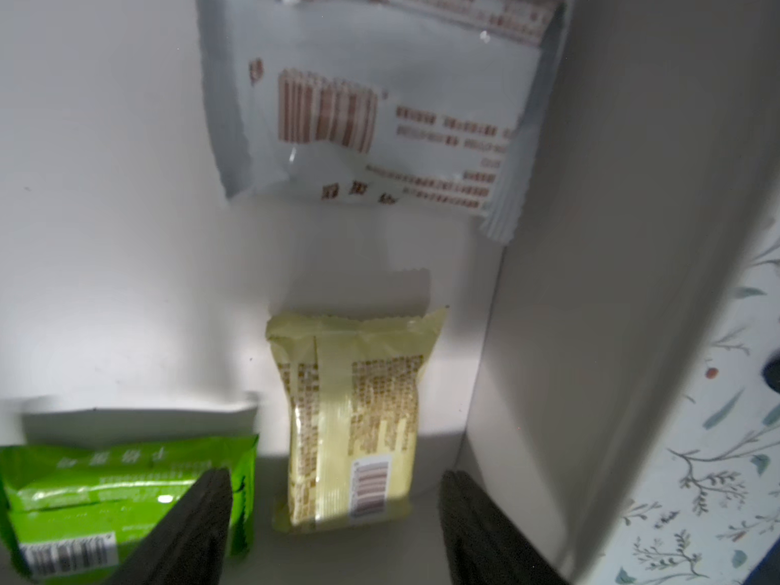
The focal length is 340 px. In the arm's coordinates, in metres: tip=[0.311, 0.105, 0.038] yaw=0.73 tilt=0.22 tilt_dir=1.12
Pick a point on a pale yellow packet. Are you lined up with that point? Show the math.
Pale yellow packet: pixel (352, 406)
Spot straight below the gripper: (333, 447)
Error right in the picture ≈ 0.006 m
Error up in the picture ≈ 0.013 m
Picture right, in the arm's axes = (cos(yaw), sin(yaw)) = (cos(0.73), sin(0.73)) = (0.745, 0.667)
Picture up, in the arm's axes = (-sin(yaw), cos(yaw)) = (-0.667, 0.745)
Move = error right × picture right + error up × picture up = 0.006 × (0.745, 0.667) + 0.013 × (-0.667, 0.745) = (-0.004, 0.014) m
Goal = tip + move = (0.311, 0.105) + (-0.004, 0.014) = (0.307, 0.119) m
Length of the move = √((-0.004)² + 0.014²) = 0.015 m
Lined up (within 0.02 m)? 0.015 < 0.02, so yes
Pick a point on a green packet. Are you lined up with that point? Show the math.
Green packet: pixel (105, 485)
Spot straight below the gripper: (333, 447)
Error right in the picture ≈ -0.065 m
Error up in the picture ≈ -0.002 m
Picture right, in the arm's axes = (cos(yaw), sin(yaw)) = (cos(0.73), sin(0.73)) = (0.745, 0.667)
Picture up, in the arm's axes = (-sin(yaw), cos(yaw)) = (-0.667, 0.745)
Move = error right × picture right + error up × picture up = -0.065 × (0.745, 0.667) + (-0.002) × (-0.667, 0.745) = (-0.047, -0.045) m
Goal = tip + move = (0.311, 0.105) + (-0.047, -0.045) = (0.264, 0.060) m
Length of the move = √((-0.047)² + (-0.045)²) = 0.065 m
Lined up (within 0.02 m)? 0.065 ≥ 0.02, so no
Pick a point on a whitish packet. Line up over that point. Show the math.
Whitish packet: pixel (368, 115)
Spot straight below the gripper: (333, 447)
Error right in the picture ≈ 0.008 m
Error up in the picture ≈ 0.088 m
Picture right, in the arm's axes = (cos(yaw), sin(yaw)) = (cos(0.73), sin(0.73)) = (0.745, 0.667)
Picture up, in the arm's axes = (-sin(yaw), cos(yaw)) = (-0.667, 0.745)
Move = error right × picture right + error up × picture up = 0.008 × (0.745, 0.667) + 0.088 × (-0.667, 0.745) = (-0.053, 0.071) m
Goal = tip + move = (0.311, 0.105) + (-0.053, 0.071) = (0.258, 0.176) m
Length of the move = √((-0.053)² + 0.071²) = 0.089 m
Lined up to begin with (within 0.02 m)? 0.089 ≥ 0.02, so no
